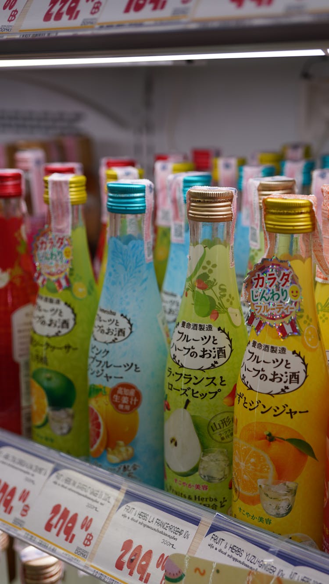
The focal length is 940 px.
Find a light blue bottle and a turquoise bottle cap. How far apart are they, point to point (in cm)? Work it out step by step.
Light blue bottle: at (128, 346), depth ≈ 66.1 cm
Turquoise bottle cap: at (126, 198), depth ≈ 62.7 cm
Offset in the image plane ≈ 10.2 cm
Depth offset = 66.1 - 62.7 = 3.4 cm
Straight-line distance = sqrt(offset in the image plane^2 + depth offset^2) = sqrt(10.2^2 + 3.4^2) = 10.8 cm
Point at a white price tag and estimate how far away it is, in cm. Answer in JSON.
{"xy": [70, 514], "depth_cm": 61.3}
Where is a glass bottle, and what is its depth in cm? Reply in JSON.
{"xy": [204, 357], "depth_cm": 62.0}
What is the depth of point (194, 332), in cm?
62.5
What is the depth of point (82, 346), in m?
0.714
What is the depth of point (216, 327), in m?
0.623
